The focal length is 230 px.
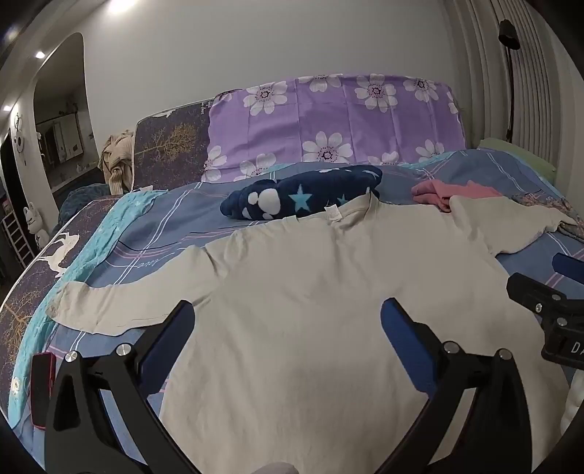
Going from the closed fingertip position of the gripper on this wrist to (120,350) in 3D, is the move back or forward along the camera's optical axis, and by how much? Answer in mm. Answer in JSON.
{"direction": "back", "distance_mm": 71}

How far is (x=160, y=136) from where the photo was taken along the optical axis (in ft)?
3.43

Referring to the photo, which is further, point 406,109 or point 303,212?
point 406,109

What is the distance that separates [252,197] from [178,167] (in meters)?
0.77

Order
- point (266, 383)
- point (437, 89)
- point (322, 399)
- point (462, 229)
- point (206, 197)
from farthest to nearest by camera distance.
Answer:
point (437, 89)
point (206, 197)
point (462, 229)
point (266, 383)
point (322, 399)

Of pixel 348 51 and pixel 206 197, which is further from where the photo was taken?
pixel 348 51

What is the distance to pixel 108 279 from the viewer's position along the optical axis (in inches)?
15.69

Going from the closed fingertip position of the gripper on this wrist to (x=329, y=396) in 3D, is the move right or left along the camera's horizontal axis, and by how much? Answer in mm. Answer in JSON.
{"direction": "right", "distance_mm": 35}

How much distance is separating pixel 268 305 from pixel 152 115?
1.40m

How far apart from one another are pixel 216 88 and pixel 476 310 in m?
1.44

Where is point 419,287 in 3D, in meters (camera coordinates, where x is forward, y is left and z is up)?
(0.248, -0.165, -0.063)

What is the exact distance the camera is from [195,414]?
152mm

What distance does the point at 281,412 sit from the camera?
0.15 meters

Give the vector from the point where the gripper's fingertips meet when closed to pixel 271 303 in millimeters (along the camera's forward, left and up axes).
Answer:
(137, 22, -46)

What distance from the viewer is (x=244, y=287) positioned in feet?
0.98

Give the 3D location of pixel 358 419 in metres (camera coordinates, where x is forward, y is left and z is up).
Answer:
(0.136, -0.058, -0.152)

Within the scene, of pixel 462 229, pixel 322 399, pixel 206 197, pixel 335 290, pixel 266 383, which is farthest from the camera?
pixel 206 197

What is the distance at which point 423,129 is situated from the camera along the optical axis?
3.132 feet

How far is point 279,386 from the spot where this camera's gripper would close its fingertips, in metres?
0.11

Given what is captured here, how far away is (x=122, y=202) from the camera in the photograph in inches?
25.84

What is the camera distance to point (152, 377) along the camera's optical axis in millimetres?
61

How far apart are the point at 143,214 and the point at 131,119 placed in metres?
1.08

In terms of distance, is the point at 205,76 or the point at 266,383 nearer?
the point at 266,383

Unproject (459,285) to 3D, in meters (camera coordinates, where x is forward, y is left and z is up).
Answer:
(0.230, -0.224, -0.063)

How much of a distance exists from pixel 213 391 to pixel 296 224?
318 mm

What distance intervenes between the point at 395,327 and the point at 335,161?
992mm

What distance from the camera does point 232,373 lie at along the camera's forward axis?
19.3 cm
